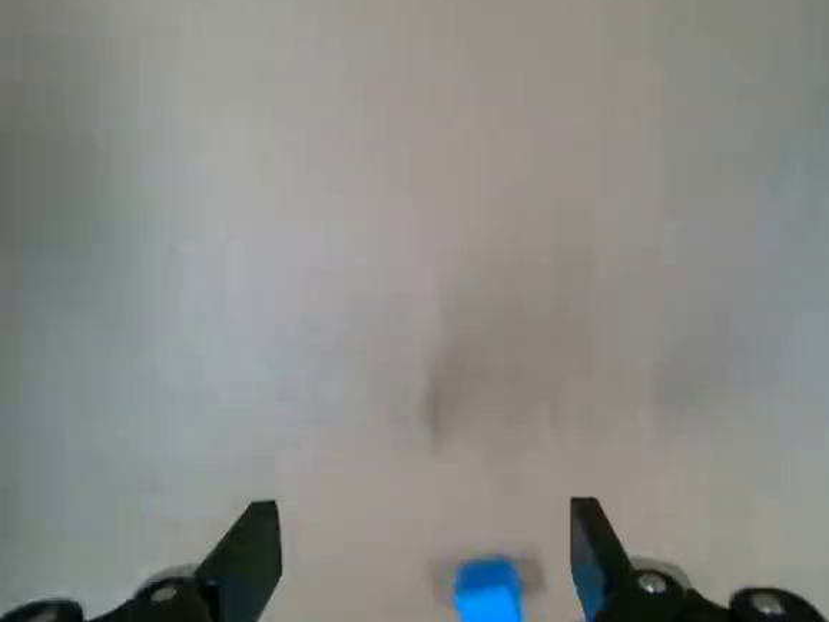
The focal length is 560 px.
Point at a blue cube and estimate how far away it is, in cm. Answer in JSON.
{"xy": [488, 585], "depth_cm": 21.0}
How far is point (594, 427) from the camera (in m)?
0.207
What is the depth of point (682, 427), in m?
0.204
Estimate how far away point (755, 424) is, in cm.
20.2
